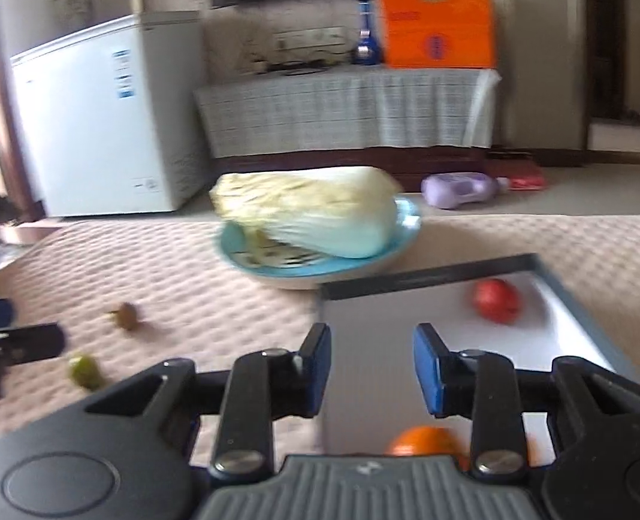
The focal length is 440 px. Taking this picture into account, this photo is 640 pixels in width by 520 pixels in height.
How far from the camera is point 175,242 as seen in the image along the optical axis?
20.34 inches

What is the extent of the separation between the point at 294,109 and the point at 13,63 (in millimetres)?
1436

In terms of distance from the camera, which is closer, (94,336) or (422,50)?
(94,336)

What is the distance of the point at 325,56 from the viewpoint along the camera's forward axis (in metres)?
1.944

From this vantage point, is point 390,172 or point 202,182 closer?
point 390,172

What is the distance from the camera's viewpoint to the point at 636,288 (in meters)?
0.317

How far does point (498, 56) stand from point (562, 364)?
2012mm

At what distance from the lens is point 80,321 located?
1.275 feet

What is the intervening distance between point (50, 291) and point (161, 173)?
140.2cm

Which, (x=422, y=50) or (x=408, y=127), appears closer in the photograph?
(x=422, y=50)

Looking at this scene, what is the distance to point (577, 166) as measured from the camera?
1.884 m

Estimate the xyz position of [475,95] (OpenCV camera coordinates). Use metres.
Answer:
(0.561, -0.599, 1.479)

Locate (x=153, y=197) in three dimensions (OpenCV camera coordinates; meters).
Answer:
(-0.722, -0.256, 1.812)

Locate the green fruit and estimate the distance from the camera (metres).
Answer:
(85, 371), 0.298 metres

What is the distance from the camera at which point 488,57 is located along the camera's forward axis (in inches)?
55.48

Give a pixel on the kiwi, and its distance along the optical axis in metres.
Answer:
[127, 315], 0.366 metres

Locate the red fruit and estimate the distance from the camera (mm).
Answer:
[495, 298], 302 mm

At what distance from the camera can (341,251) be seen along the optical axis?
15.96 inches

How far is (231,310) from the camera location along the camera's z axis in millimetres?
384

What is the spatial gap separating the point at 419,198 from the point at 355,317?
4.719 ft
